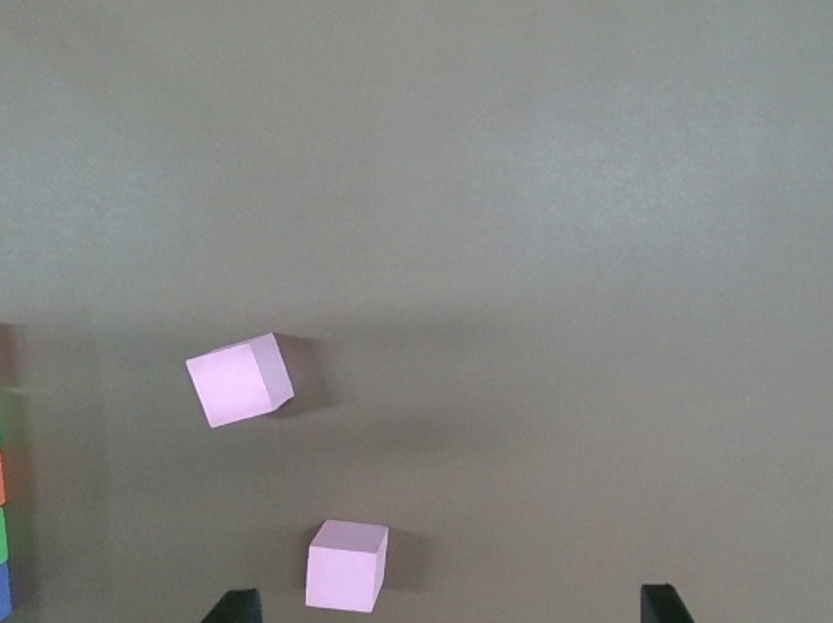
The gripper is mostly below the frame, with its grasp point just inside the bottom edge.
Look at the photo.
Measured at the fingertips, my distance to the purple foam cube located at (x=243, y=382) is forty-four centimetres.
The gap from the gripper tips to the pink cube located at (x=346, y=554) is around forty-five centimetres.
